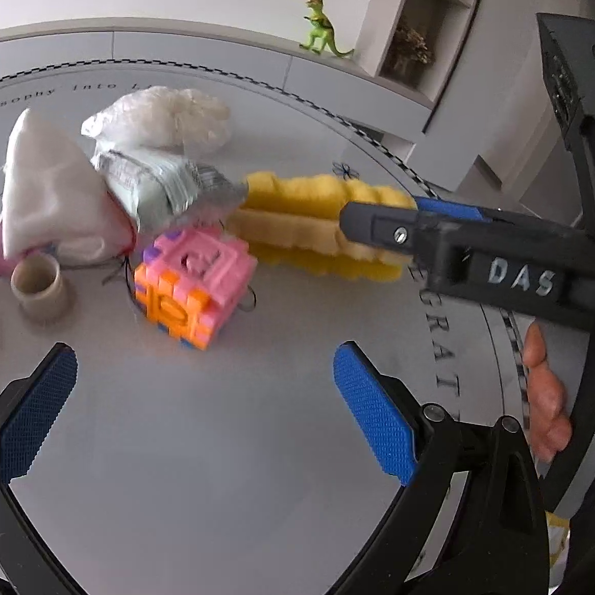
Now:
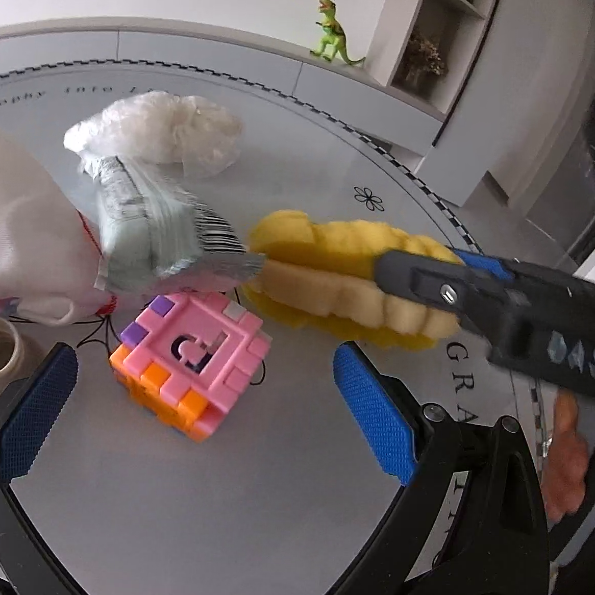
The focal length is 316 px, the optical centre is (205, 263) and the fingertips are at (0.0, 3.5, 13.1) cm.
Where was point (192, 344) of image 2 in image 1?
[196, 258]
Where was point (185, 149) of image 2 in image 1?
[185, 132]
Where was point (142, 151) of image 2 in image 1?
[149, 135]
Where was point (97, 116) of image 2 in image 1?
[110, 107]
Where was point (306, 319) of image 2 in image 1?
[279, 257]
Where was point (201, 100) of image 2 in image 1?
[196, 92]
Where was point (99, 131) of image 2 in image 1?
[112, 119]
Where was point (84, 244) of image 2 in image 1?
[109, 201]
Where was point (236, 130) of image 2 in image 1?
[226, 116]
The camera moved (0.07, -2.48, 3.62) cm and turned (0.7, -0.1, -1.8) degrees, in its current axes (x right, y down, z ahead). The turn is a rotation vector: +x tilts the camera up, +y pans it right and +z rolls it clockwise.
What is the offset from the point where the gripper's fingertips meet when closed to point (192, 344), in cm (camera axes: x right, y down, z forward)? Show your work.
Match in image 1: (196, 258)
Lens distortion: small
Corrected for the turn = (196, 258) rotated by (-0.7, 0.1, 1.8) degrees = (197, 262)
Parallax in y = 262 - 344 = -82 px
Pixels from centre = 262 - 263 = -1 px
Depth = (focal length * move down - pixels from centre * move ahead) / parallax = (316 * (-2.48) - (-1) * 3.62) / (-82) = (-783.68 - (-3.62)) / (-82) = -780.06 / (-82) = 9.5 cm
Right of the camera = (x - centre x) * depth / focal length = (192 - 205) * 9.5 / 316 = -0.4 cm
Down from the camera = (y - centre y) * depth / focal length = (344 - 263) * 9.5 / 316 = 2.4 cm
Offset = (right, down, depth) - fingertips = (-0.4, 2.4, 9.5) - (0.0, 3.5, 13.1) = (-0.4, -1.1, -3.6) cm
Between the fingers? no
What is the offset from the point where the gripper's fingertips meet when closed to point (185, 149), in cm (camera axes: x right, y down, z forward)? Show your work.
Match in image 1: (185, 132)
Lens distortion: too large to triangulate
Estimated depth ~ 18.5 cm
Right of the camera ~ -1.2 cm
Down from the camera ~ -7.0 cm
Offset = (right, down, depth) - fingertips = (-1.2, -7.0, 18.5) - (0.0, 3.5, 13.1) = (-1.2, -10.5, 5.4) cm
Between the fingers? no
